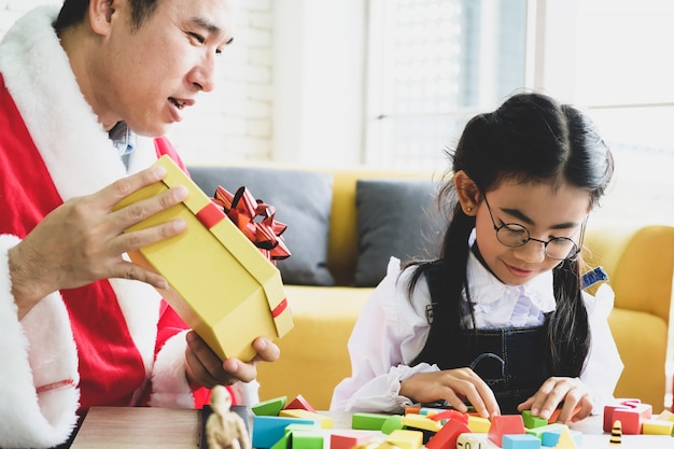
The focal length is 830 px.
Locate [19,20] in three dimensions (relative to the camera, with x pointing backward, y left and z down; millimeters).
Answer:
(-1346, 515, -330)

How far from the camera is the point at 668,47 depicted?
3494 mm

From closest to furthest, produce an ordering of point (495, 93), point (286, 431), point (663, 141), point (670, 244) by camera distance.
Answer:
point (286, 431)
point (670, 244)
point (663, 141)
point (495, 93)

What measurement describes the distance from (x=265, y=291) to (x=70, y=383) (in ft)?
1.07

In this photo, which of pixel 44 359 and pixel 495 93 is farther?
pixel 495 93

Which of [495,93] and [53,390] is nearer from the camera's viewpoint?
[53,390]

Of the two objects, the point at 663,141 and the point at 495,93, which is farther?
the point at 495,93

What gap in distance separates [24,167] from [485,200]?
0.74 meters

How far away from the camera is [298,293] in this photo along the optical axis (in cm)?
288

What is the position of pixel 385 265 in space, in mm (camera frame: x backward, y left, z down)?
(-3053, -180, 151)

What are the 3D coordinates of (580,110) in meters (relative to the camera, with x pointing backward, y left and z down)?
(-1.50, -0.44, -0.21)

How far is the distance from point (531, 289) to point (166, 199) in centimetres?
81

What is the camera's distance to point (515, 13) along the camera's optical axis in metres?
4.07

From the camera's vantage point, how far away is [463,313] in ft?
4.87

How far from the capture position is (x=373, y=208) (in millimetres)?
3150

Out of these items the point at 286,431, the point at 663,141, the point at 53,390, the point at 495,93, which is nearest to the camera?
the point at 286,431

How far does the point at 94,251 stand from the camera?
0.94 m

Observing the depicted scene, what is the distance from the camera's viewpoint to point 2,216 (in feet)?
3.81

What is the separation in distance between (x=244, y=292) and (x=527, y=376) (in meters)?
0.72

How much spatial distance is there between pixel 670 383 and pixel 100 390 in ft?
8.25

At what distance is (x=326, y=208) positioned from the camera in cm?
323

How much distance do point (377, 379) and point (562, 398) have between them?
30 cm

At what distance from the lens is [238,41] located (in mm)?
4539
